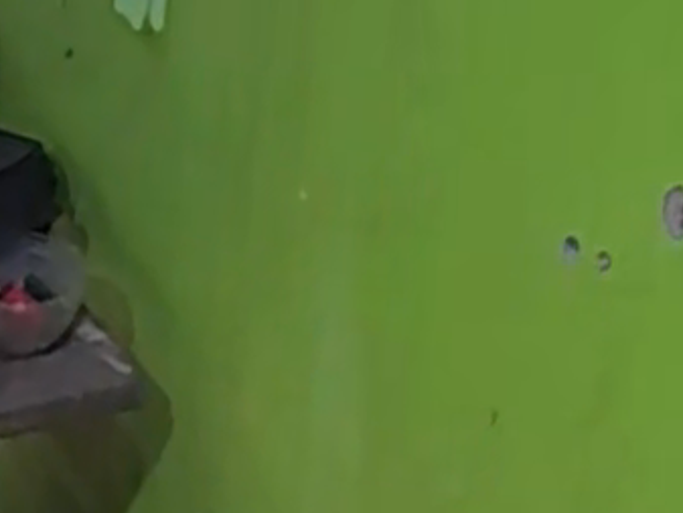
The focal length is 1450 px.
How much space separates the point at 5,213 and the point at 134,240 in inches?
4.51

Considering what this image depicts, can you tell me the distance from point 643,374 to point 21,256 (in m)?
0.637

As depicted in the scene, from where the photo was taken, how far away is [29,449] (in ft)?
4.376

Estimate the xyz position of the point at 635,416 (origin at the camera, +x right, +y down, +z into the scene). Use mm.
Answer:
(143, 79, 728)

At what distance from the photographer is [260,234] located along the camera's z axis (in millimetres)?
1097

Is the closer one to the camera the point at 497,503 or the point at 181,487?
the point at 497,503

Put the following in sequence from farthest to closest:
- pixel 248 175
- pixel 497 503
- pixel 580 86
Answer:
pixel 248 175
pixel 580 86
pixel 497 503

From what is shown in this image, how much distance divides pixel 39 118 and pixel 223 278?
328mm

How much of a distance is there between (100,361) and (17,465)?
0.838ft

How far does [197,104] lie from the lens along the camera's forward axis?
114.5 cm

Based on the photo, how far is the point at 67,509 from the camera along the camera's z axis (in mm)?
1377

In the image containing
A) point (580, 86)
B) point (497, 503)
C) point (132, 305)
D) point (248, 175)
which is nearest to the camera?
point (497, 503)

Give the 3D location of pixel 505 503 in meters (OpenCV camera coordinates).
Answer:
(0.091, 0.138, 0.814)

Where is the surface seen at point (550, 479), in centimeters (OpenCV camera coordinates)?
(10.9, 11.8, 77.6)

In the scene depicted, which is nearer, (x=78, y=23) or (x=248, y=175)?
(x=248, y=175)

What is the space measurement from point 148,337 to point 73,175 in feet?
0.588

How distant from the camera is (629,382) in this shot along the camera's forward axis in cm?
73.0

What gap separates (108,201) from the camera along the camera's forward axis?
1.274m

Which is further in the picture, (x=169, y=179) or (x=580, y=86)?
(x=169, y=179)

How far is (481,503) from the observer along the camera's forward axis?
83.4cm

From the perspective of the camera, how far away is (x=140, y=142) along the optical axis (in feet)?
3.983

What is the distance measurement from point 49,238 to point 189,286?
13.5 cm

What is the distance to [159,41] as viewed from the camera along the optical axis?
1.153m
